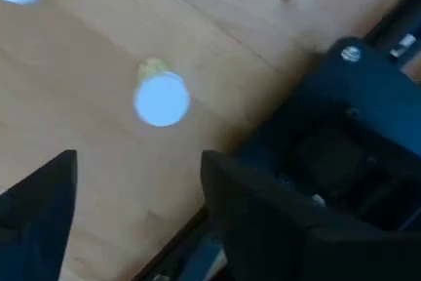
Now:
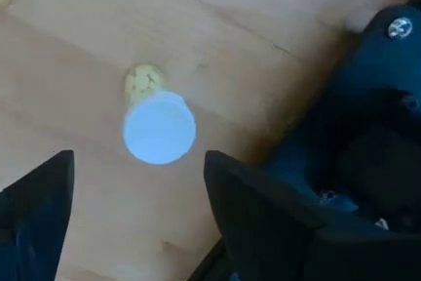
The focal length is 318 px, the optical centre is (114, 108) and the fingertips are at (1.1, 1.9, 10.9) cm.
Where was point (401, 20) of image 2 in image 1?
[351, 48]
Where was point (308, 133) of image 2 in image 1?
[273, 129]
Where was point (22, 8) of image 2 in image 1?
[68, 0]
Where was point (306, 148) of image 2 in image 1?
[271, 143]
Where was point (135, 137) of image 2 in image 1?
[145, 102]
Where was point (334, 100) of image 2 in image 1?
[296, 104]
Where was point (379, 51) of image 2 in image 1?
[333, 70]
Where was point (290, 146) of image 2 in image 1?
[259, 140]
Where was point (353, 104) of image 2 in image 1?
[310, 109]
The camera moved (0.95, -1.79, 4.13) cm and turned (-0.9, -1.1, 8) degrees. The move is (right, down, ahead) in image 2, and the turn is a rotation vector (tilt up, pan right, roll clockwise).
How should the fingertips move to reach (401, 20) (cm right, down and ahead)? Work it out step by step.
Same point in image 1: (351, 48)
Lens distortion: small
Without the rotation = (351, 48) rotated by (0.9, 1.1, -8) degrees = (350, 8)
Parallax in x = 350 − 401 = -51 px
Pixels from centre = 350 − 114 = 236 px
Depth = (focal length × move right − pixels from centre × move ahead) ÷ parallax = (318 × 0.95 − 236 × 4.13) ÷ (-51) = (302.1 − 974.68) ÷ (-51) = -672.58 ÷ (-51) = 13.2 cm
Right of the camera ≈ 12.1 cm
Down from the camera ≈ -3.7 cm
Offset = (right, down, depth) − fingertips = (12.1, -3.7, 13.2) − (1.1, 1.9, 10.9) = (11.0, -5.6, 2.3) cm
Is that point where the fingertips would close? no
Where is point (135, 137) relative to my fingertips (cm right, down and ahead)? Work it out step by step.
Same point in image 1: (145, 102)
Lens distortion: small
Without the rotation = (145, 102) rotated by (0.9, 1.1, -8) degrees = (150, 92)
Parallax in y = 92 − 137 = -45 px
Pixels from centre = 92 − 108 = -16 px
Depth = (focal length × move down − pixels from centre × move ahead) ÷ parallax = (318 × (-1.79) − (-16) × 4.13) ÷ (-45) = (-569.22 − (-66.08)) ÷ (-45) = -503.14 ÷ (-45) = 11.2 cm
Right of the camera = (x − centre x) × depth ÷ focal length = (135 − 114) × 11.2 ÷ 318 = 0.7 cm
Down from the camera = (y − centre y) × depth ÷ focal length = (137 − 108) × 11.2 ÷ 318 = 1.0 cm
Offset = (right, down, depth) − fingertips = (0.7, 1.0, 11.2) − (1.1, 1.9, 10.9) = (-0.4, -0.9, 0.3) cm
Is that point where the fingertips would close? maybe
